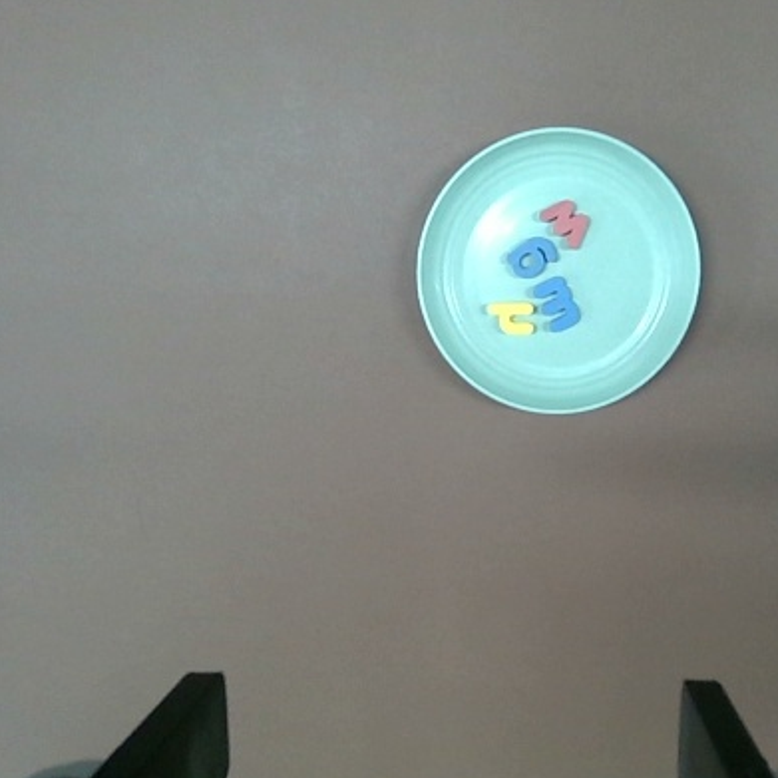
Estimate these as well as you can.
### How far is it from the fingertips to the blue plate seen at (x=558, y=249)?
17.4in from the fingertips.

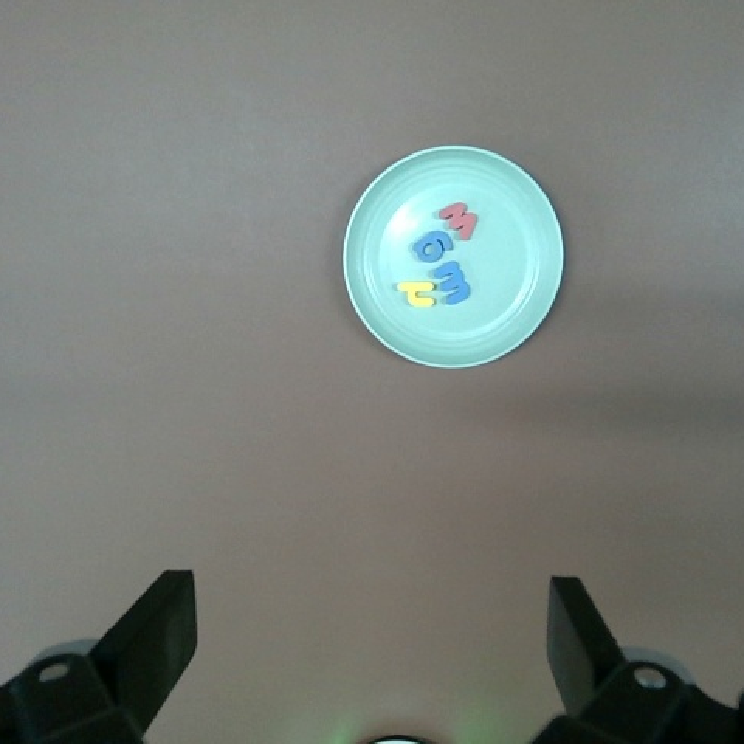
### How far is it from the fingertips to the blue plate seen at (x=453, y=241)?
17.5in from the fingertips.

